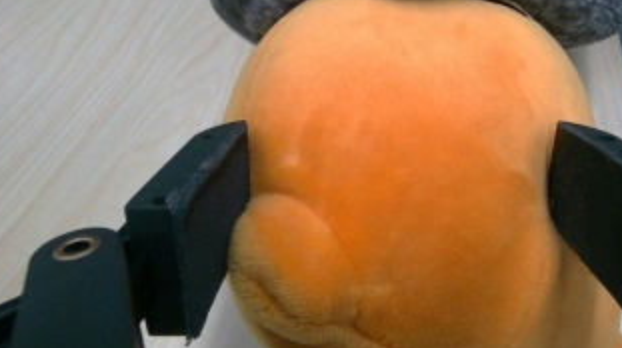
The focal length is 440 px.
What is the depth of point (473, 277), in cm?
8.3
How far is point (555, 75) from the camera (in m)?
0.106
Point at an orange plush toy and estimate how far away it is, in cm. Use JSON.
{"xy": [405, 261], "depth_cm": 8.3}
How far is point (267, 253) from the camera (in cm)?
7.9
